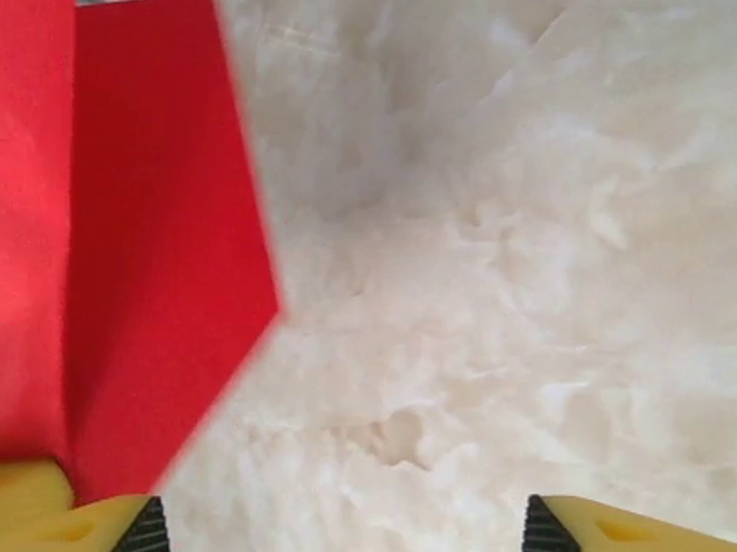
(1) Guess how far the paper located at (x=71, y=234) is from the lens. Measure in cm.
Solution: ~19.4 cm.
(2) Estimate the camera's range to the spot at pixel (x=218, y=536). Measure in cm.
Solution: ~48.8 cm.
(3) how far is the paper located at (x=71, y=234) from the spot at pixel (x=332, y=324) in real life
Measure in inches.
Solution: ~8.1 in.
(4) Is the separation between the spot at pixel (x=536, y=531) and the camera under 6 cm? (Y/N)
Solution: N.
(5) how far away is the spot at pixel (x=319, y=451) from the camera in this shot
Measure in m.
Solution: ~0.392 m.
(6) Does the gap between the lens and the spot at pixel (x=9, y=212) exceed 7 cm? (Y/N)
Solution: Y.
